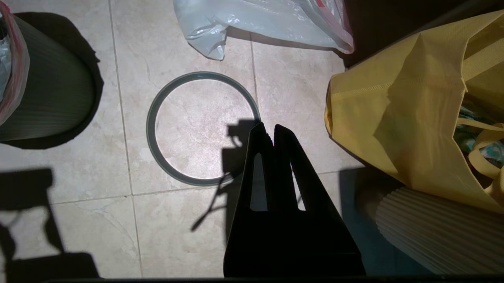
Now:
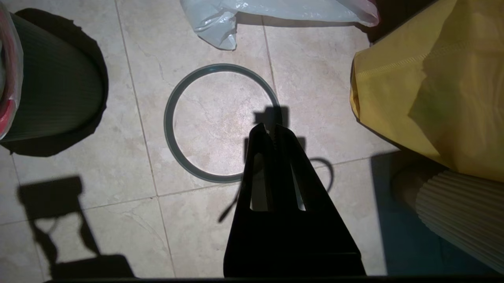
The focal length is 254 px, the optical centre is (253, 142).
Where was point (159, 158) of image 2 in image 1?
[137, 157]
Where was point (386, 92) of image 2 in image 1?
[356, 113]
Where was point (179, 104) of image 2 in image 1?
[163, 106]
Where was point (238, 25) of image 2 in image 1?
[228, 38]
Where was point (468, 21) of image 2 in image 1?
[423, 61]
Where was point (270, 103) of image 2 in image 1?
[251, 114]
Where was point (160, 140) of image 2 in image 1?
[141, 139]
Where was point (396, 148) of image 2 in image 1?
[361, 164]
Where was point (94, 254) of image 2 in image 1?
[57, 252]
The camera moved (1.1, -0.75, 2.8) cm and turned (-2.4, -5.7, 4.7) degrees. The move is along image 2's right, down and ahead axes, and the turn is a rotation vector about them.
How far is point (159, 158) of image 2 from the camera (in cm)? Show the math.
In image 1: (137, 157)
Lens distortion: small
Corrected for the turn = (137, 157) rotated by (2.4, 5.7, -4.7) degrees = (168, 154)
Parallax in x = 168 - 159 = 9 px, too small to triangulate
Estimated depth ~ 56.7 cm
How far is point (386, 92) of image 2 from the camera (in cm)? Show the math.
In image 1: (356, 113)
Lens distortion: small
Corrected for the turn = (356, 113) rotated by (2.4, 5.7, -4.7) degrees = (384, 91)
Parallax in x = 384 - 386 = -2 px, too small to triangulate
Estimated depth ~ 44.4 cm
